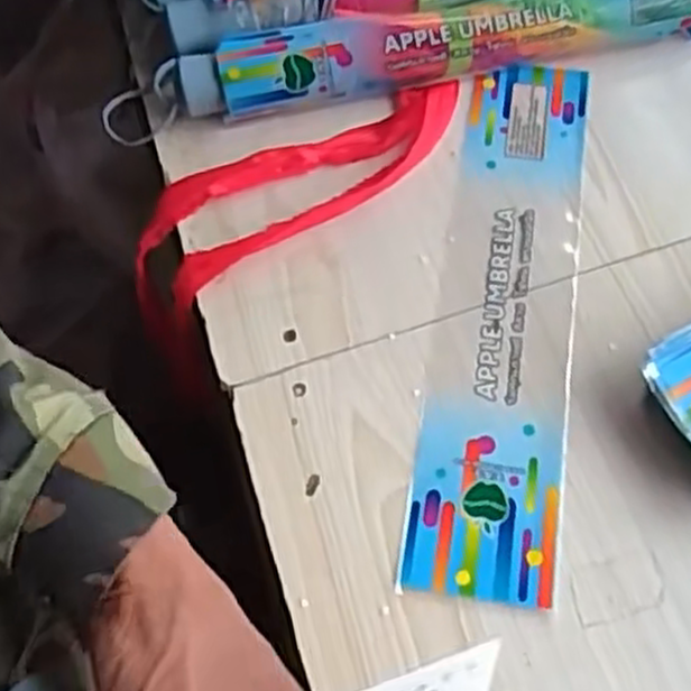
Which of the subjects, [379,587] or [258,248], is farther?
[258,248]

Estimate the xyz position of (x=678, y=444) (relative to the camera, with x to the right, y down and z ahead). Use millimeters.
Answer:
(173, 51, 457)

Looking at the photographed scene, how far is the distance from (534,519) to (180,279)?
0.24 m

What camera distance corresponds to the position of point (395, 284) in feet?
1.65

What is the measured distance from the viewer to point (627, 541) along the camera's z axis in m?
0.44

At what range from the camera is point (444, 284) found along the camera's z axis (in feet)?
1.65

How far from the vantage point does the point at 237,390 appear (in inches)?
19.11

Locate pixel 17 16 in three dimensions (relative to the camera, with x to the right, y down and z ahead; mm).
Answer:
(-358, -360, 943)

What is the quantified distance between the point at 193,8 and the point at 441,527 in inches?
13.92

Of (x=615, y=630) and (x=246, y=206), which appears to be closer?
(x=615, y=630)

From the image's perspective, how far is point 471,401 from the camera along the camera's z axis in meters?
0.48

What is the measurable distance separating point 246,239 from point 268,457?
13.0cm

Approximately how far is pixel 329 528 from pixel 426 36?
293mm

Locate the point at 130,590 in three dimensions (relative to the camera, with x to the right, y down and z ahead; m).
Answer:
(-0.081, 0.092, 0.351)

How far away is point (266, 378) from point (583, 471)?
17.5 centimetres

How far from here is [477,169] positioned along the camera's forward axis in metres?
0.53

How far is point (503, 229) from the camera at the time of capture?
1.684 ft

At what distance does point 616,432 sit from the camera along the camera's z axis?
465 mm

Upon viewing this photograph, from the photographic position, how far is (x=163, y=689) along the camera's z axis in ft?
1.06

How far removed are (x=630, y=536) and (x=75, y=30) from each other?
0.74m

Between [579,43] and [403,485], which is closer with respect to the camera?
[403,485]

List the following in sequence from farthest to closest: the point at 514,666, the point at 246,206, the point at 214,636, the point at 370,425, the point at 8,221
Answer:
the point at 8,221 > the point at 246,206 > the point at 370,425 > the point at 514,666 > the point at 214,636

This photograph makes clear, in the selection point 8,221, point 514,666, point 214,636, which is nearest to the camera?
point 214,636
